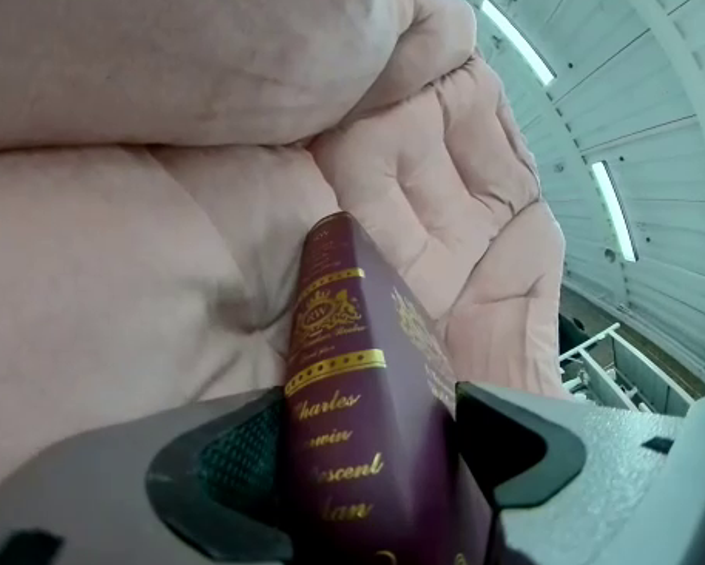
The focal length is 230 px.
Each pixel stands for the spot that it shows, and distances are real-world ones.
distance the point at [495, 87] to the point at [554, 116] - 349 cm.
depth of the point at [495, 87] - 35 cm.
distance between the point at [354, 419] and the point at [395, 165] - 37 cm.
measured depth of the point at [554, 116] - 205 cm.
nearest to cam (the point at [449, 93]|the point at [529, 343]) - The point at [529, 343].
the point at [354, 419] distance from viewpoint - 7 cm.
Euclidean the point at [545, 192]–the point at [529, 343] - 483 cm.
